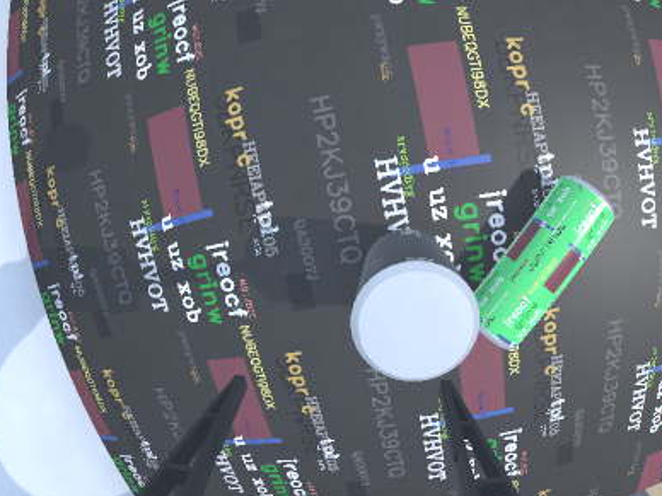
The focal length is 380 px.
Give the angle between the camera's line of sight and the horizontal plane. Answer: 76°
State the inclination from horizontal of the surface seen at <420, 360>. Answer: 0°
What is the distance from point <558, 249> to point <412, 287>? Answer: 128 millimetres
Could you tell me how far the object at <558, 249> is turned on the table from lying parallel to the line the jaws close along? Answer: 55°
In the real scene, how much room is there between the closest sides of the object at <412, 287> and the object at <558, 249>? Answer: 16 millimetres
